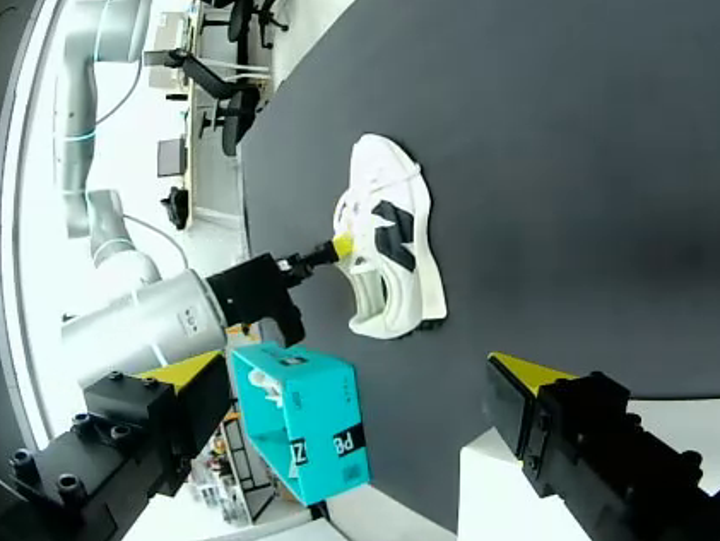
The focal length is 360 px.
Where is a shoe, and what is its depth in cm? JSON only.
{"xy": [389, 266], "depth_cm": 43.8}
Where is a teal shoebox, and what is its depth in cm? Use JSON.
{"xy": [310, 437], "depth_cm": 58.7}
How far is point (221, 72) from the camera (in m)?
3.33
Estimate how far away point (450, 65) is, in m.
0.44
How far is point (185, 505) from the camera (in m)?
2.54
